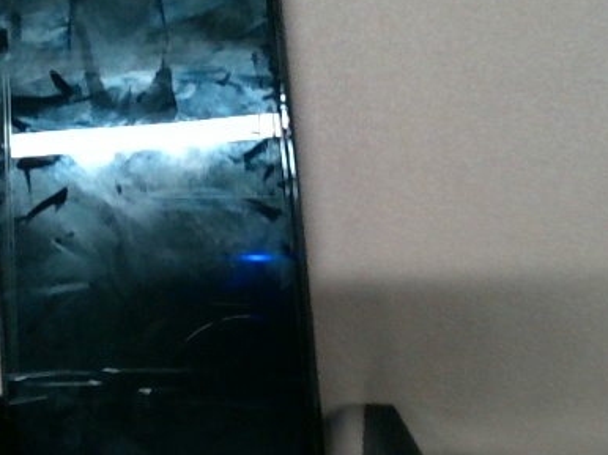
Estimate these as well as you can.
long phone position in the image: (142, 254)
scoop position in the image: Not in view.
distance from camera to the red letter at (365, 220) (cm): No red letter in view.
